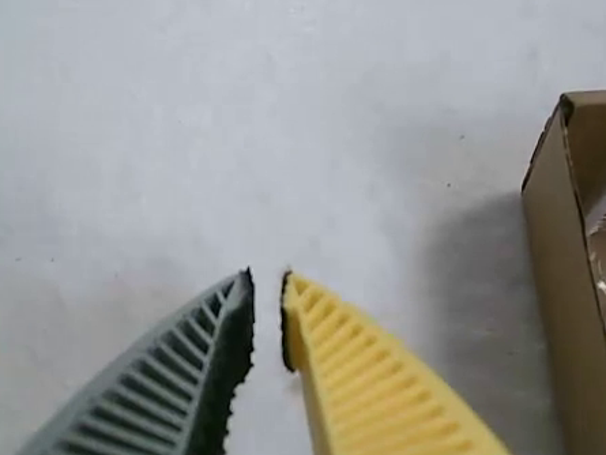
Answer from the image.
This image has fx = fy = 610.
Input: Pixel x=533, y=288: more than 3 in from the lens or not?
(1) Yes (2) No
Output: 1
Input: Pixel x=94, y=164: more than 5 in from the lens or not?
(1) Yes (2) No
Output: 1
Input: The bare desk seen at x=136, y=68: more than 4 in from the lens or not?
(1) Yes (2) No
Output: 1
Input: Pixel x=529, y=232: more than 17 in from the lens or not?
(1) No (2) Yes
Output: 1
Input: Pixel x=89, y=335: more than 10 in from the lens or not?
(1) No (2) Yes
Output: 1
